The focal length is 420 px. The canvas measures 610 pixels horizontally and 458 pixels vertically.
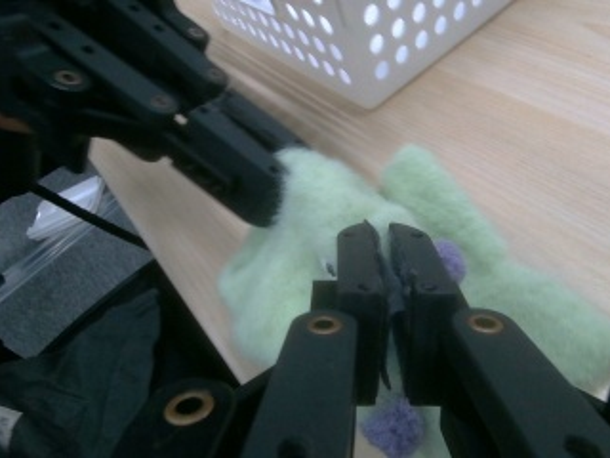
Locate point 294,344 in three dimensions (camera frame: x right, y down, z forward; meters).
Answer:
(-0.001, 0.017, 0.063)

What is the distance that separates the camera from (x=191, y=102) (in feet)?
0.517

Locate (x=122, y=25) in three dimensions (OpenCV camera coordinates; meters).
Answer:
(-0.063, -0.071, 0.149)

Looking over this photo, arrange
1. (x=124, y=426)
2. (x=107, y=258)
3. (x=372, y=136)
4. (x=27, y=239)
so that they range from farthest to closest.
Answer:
(x=27, y=239), (x=107, y=258), (x=124, y=426), (x=372, y=136)

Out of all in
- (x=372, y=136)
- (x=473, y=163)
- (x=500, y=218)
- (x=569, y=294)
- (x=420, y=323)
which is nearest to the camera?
(x=420, y=323)

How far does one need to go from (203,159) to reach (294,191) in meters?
0.039

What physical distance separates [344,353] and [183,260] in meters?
0.173

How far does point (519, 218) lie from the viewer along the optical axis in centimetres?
16.7

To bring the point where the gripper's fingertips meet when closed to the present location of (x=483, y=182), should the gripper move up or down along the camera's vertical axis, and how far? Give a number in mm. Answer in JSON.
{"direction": "up", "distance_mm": 30}

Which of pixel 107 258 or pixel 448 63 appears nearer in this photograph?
pixel 448 63

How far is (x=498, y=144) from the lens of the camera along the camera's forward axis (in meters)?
0.191

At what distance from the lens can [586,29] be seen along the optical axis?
0.212m

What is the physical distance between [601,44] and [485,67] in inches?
2.30

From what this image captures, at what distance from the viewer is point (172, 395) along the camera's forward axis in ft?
0.189

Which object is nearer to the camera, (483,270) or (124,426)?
(483,270)

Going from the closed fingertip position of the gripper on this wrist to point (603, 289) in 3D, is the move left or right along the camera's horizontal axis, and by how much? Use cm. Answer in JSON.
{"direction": "right", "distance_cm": 9.0}

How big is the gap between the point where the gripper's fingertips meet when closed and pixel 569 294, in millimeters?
66

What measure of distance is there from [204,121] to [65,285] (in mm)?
1202

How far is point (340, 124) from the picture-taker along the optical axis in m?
0.236

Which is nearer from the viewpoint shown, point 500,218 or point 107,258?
point 500,218

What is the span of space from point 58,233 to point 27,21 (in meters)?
1.322

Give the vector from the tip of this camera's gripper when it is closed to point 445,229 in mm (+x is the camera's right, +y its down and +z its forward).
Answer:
(27, -8, 20)

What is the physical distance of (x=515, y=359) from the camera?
0.189ft

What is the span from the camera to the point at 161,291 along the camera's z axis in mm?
295

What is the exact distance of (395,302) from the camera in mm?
84

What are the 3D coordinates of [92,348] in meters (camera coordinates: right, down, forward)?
(-0.155, 0.087, 0.315)

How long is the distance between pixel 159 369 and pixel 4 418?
107mm
